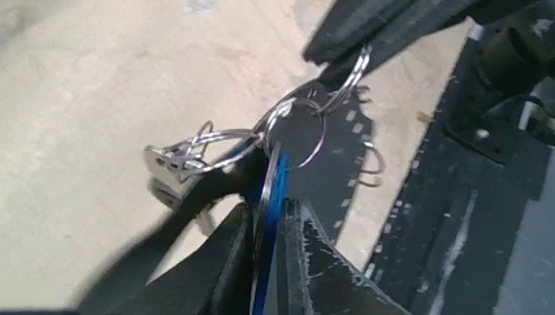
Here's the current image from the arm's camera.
camera-to-spot at pixel (x=142, y=117) distance (m): 0.466
the spot at pixel (x=537, y=305) distance to camera (m): 0.476
the spot at pixel (x=213, y=287) vs the spot at pixel (x=493, y=9) nearer camera: spot at pixel (x=213, y=287)
the spot at pixel (x=133, y=313)–the spot at pixel (x=213, y=287) distance (m): 0.015
the spot at pixel (x=133, y=313) depth (from camera) (m): 0.082
the spot at pixel (x=408, y=307) camera depth (m): 0.454
the spot at pixel (x=86, y=197) z distance from camera (m): 0.431
est. distance the spot at pixel (x=142, y=117) to the spot at pixel (x=408, y=307) (m): 0.266
